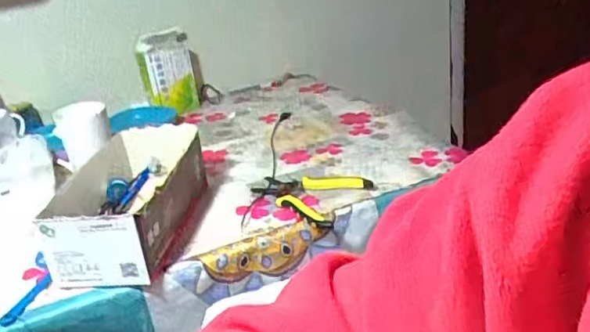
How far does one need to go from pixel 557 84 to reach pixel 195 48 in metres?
0.98

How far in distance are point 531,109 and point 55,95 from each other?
121.7 cm

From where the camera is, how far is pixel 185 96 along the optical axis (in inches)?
44.69

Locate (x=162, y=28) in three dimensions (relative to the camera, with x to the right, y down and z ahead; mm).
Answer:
(-254, -263, 1085)

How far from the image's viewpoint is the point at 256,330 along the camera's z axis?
1.046 feet

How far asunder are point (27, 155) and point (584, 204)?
0.78 m

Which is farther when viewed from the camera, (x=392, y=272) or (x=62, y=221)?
(x=62, y=221)

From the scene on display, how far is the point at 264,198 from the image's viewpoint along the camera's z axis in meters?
0.79

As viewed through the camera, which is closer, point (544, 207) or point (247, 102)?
point (544, 207)

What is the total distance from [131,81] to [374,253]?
0.93m

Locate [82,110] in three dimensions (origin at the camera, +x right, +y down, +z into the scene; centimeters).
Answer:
(-31.2, -8.1, 83.3)

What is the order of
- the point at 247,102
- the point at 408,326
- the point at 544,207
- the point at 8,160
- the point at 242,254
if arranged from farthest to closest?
the point at 247,102 > the point at 8,160 > the point at 242,254 > the point at 408,326 > the point at 544,207

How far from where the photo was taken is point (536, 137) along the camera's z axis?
0.23 metres

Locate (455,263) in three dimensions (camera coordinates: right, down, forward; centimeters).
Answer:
(6.9, 4.2, 24.3)

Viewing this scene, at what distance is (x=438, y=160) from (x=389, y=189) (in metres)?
0.11

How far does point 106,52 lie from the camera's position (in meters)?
1.09

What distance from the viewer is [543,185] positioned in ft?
0.71

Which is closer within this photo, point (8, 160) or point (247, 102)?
point (8, 160)

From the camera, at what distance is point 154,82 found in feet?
3.54

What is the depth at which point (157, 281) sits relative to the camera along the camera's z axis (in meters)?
0.67

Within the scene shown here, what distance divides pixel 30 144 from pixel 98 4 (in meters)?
0.36

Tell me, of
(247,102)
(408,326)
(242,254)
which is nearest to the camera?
(408,326)

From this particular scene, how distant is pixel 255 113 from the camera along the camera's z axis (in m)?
1.09
